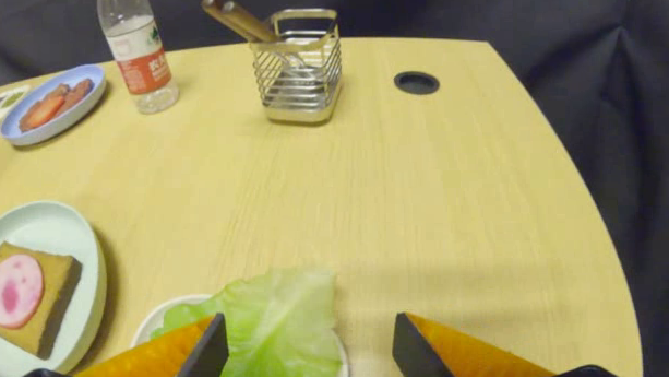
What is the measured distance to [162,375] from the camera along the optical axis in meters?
0.09

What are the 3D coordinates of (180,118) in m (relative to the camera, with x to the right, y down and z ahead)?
(-0.186, -0.096, 0.391)

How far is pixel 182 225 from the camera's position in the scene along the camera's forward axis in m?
0.27

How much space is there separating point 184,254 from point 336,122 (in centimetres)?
21.4

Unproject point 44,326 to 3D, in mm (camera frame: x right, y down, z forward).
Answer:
(-216, 127, 175)

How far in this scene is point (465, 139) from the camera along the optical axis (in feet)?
1.10

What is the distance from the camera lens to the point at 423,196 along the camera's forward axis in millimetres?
287

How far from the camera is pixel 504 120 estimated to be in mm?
354

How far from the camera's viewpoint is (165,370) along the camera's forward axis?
9.1 centimetres

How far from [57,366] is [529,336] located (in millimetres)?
317

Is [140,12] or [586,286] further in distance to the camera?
[140,12]

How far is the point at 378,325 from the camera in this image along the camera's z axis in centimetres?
20.7

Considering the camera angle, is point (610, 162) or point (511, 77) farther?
point (610, 162)

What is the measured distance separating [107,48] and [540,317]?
903 millimetres

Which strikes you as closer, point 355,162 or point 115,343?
point 115,343

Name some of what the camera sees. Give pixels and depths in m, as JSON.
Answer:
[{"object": "lettuce leaf", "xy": [273, 364], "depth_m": 0.169}]

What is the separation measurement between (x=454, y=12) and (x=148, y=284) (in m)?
0.70

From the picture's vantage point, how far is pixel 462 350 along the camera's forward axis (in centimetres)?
11.0
